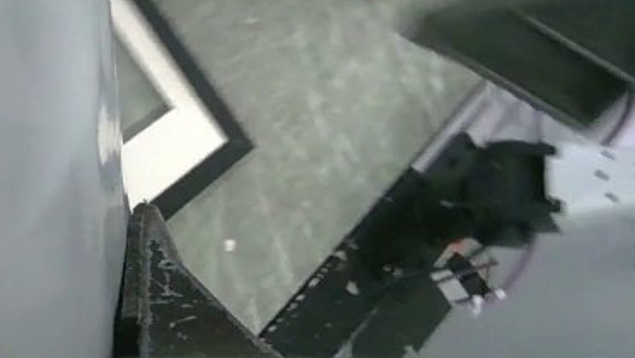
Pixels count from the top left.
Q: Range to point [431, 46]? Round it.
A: 25 cm.
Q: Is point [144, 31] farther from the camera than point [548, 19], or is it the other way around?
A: Point [144, 31].
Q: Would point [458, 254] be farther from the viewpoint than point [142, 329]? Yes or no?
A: Yes.
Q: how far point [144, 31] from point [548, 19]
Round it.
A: 44 cm.
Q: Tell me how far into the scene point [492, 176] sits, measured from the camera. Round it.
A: 67 cm.
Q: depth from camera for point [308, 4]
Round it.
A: 75 cm.
